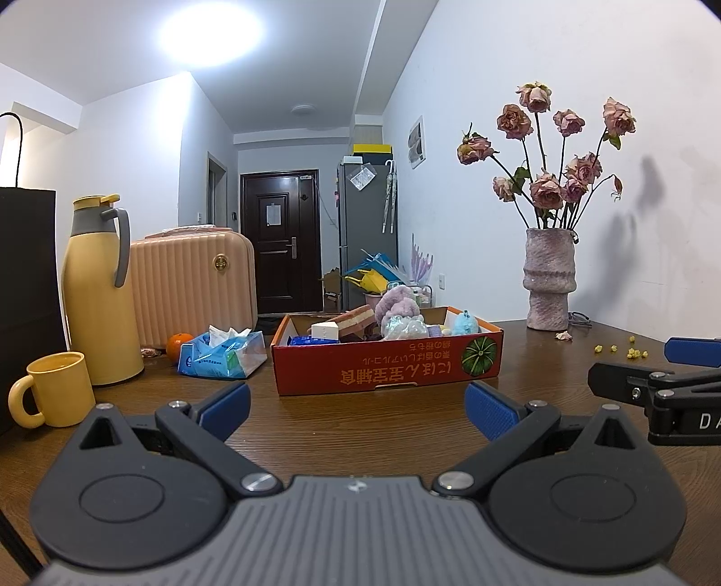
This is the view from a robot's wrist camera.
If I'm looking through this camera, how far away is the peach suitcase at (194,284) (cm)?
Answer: 59.4 centimeters.
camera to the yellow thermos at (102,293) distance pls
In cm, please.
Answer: 40.9 centimeters.
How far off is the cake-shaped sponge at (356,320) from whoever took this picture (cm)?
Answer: 52.9 centimeters.
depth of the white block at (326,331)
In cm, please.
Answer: 49.2 centimeters.
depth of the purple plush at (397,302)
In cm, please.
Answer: 49.0 centimeters.
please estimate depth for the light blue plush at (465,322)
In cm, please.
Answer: 49.7 centimeters.
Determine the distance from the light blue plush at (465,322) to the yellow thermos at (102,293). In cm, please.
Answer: 56.7 centimeters.
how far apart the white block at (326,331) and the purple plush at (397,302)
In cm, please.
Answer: 11.2 centimeters.
